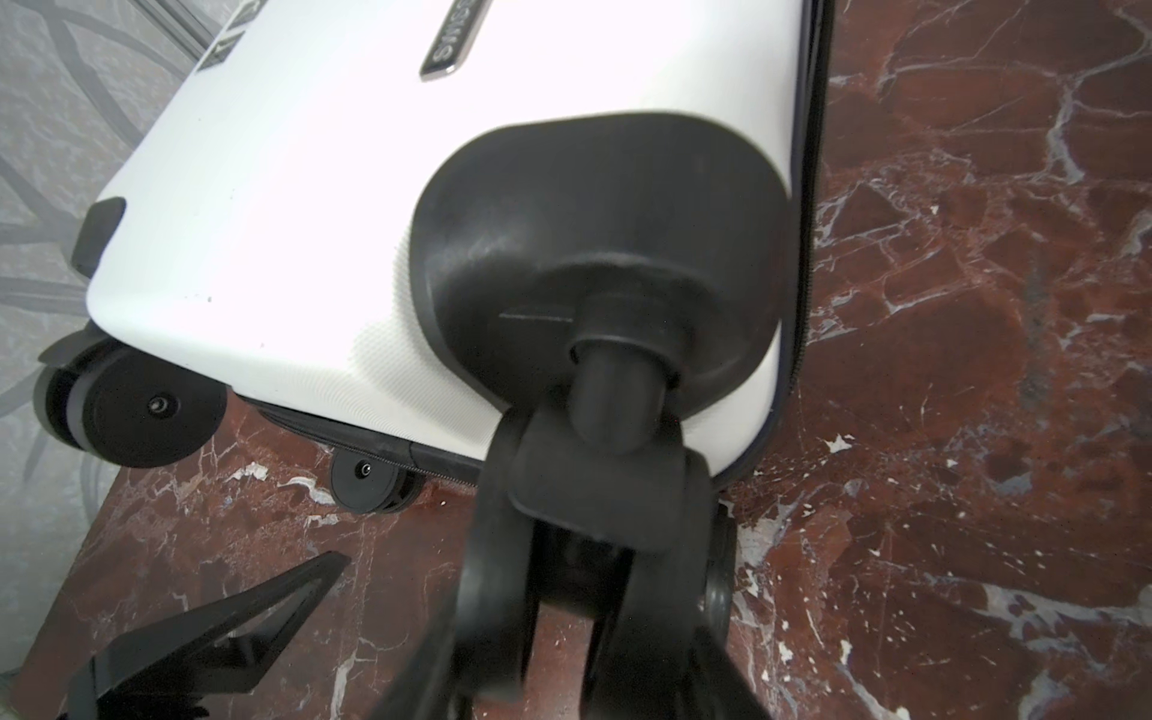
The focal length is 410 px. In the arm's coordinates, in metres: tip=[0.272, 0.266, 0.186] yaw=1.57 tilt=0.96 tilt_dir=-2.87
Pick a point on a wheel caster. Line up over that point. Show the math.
Wheel caster: at (374, 486)
Going straight down, the gripper lands at: (556, 595)
Offset right in the picture ≈ -0.194 m
Offset up in the picture ≈ 0.057 m
Picture right, in the arm's axes = (cos(yaw), sin(yaw)) = (cos(1.57), sin(1.57)) = (0.001, 1.000)
Picture up, in the arm's axes = (-sin(yaw), cos(yaw)) = (-1.000, 0.001)
Move = offset right × picture right + offset up × picture up = -0.194 × (0.001, 1.000) + 0.057 × (-1.000, 0.001) = (-0.057, -0.194) m
New position = tip + move = (0.272, 0.266) + (-0.057, -0.194) = (0.215, 0.072) m
Distance to move = √((-0.057)² + (-0.194)²) = 0.202 m
Lined up before moving (within 0.02 m)? 0.202 ≥ 0.02, so no
